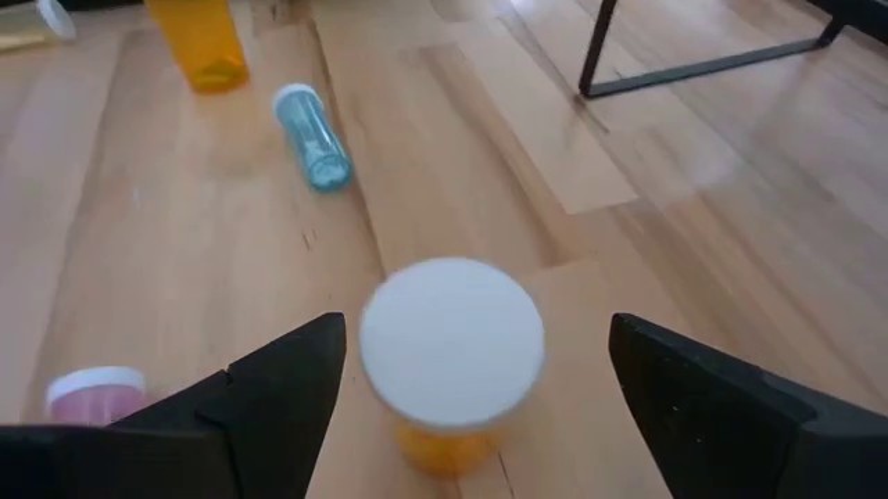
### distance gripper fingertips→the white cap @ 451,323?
8 mm.

